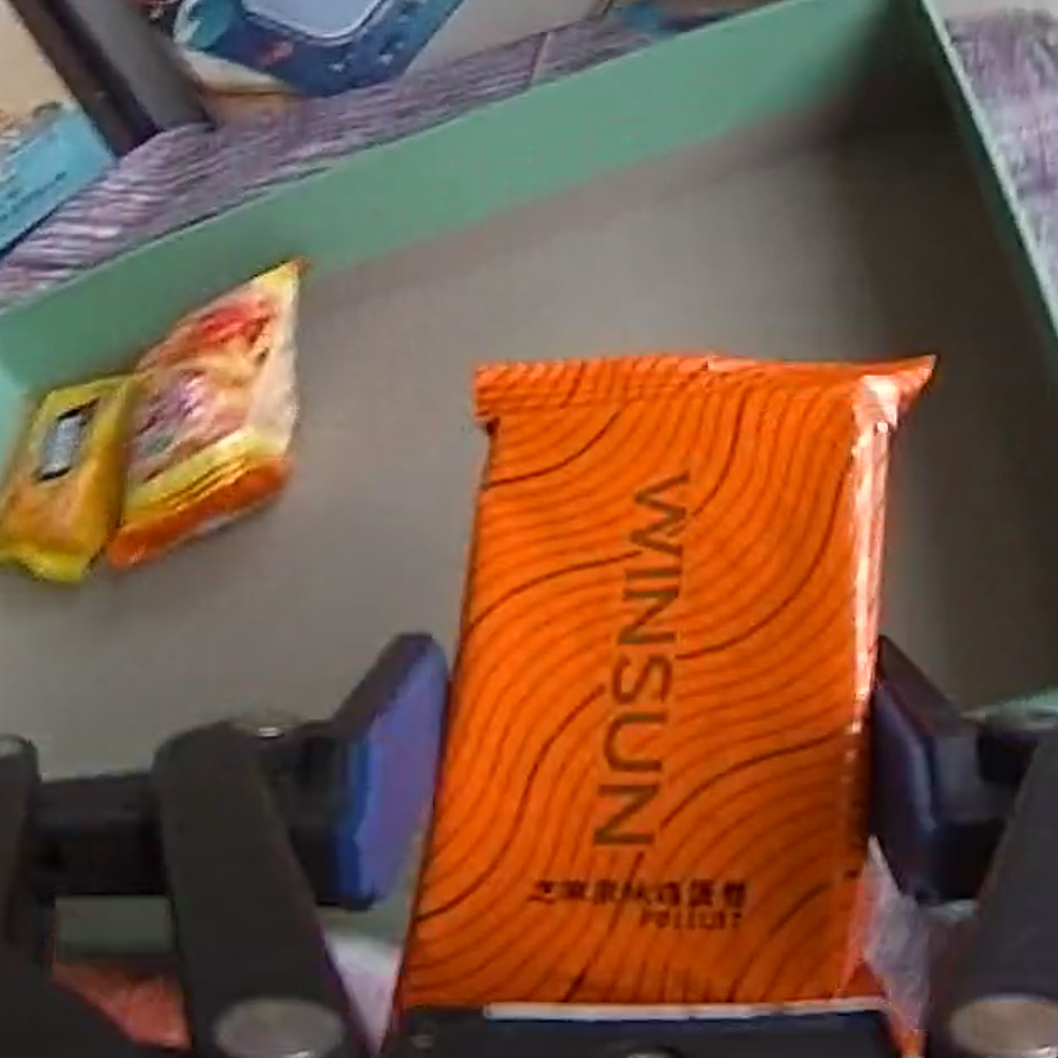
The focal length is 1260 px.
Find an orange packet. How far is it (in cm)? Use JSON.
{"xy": [664, 667], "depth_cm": 12.5}
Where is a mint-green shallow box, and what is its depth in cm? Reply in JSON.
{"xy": [785, 181], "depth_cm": 39.3}
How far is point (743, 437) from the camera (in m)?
0.135
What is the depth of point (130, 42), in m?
0.560
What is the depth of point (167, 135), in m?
0.584
